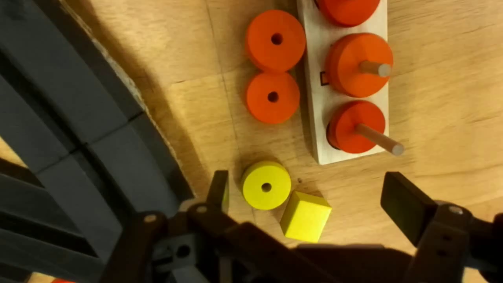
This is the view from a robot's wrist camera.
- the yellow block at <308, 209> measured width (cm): 3.2
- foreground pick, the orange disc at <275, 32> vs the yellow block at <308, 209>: orange disc
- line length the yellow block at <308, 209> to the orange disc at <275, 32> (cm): 12.5
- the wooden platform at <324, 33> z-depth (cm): 17.9
